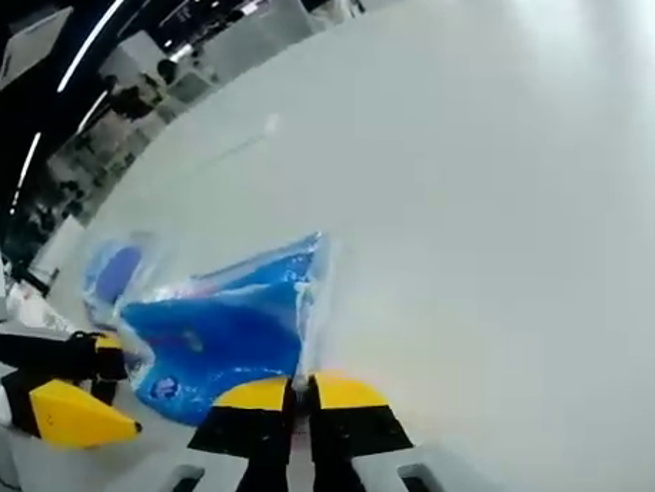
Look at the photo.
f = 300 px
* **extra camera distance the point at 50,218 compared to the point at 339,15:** 1293 mm
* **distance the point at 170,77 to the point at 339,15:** 1679 mm
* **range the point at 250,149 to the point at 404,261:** 263 mm
